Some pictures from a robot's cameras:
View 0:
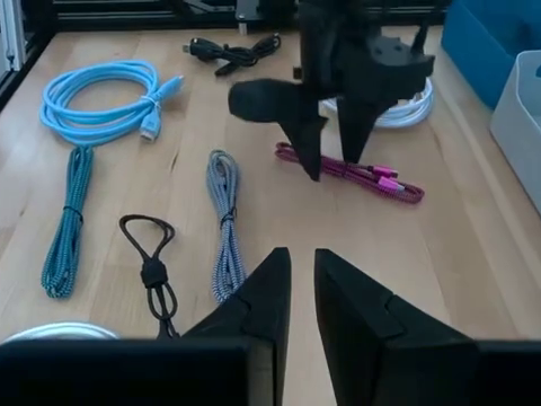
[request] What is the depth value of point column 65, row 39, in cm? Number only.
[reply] 55.7
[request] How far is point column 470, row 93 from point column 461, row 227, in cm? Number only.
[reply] 21.9
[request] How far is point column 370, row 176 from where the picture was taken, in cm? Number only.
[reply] 36.0
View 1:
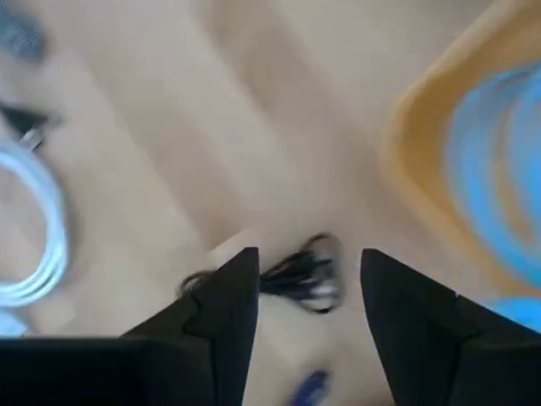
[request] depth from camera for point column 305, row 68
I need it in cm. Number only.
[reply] 24.3
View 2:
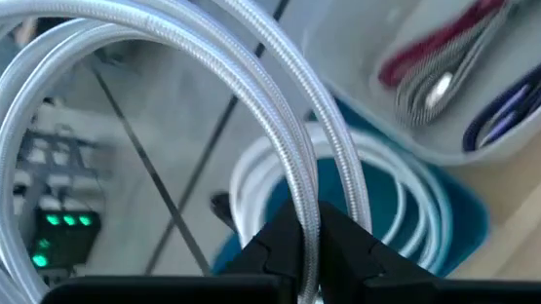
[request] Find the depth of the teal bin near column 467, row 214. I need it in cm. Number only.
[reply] 19.9
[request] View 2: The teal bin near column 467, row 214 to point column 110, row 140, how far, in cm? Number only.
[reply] 328.2
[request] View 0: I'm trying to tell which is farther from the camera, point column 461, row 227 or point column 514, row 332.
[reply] point column 461, row 227
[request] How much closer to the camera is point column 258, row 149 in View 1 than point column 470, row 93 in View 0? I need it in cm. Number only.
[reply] 20.0
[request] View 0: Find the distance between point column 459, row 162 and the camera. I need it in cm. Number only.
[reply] 38.5
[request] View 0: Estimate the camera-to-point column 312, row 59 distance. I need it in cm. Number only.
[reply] 30.4
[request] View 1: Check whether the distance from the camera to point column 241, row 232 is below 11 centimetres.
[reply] Nope
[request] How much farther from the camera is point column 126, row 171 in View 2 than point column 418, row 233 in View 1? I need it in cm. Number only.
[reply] 242.8
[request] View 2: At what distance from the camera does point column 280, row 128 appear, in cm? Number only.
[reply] 8.0
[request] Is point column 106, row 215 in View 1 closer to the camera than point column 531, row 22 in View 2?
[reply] Nope
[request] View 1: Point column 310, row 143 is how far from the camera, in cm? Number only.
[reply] 25.0
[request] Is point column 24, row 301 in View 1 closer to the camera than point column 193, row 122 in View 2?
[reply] Yep
